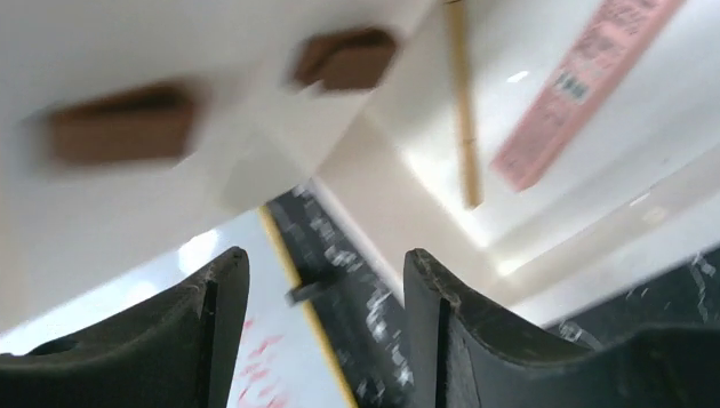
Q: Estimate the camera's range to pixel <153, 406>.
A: 7.3 cm
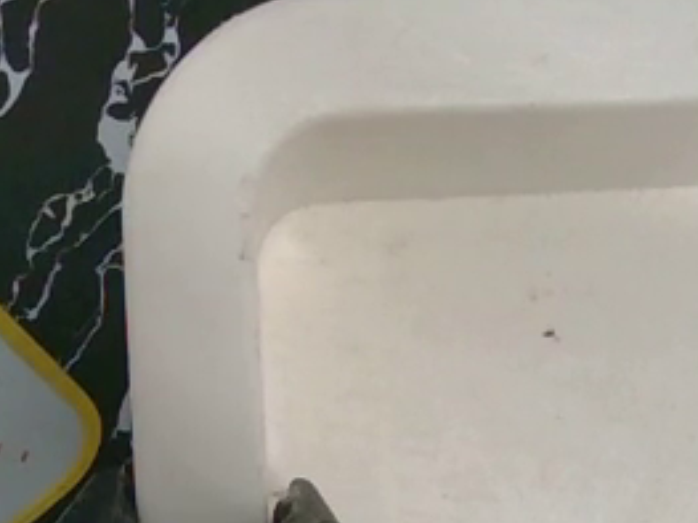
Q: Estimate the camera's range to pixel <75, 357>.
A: 39.2 cm
